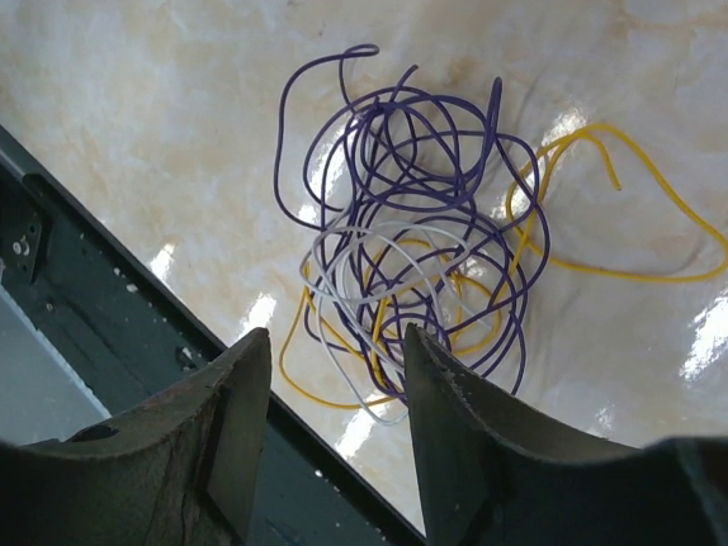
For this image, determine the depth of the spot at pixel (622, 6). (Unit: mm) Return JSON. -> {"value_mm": 179}
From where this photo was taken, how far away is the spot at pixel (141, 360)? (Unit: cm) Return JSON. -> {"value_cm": 35.7}
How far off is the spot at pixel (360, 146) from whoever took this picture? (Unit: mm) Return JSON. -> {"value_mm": 239}
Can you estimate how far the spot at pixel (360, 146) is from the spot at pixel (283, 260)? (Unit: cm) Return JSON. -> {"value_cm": 8.1}
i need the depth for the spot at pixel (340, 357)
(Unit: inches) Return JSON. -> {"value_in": 10.8}
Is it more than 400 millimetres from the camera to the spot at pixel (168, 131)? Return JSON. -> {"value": false}
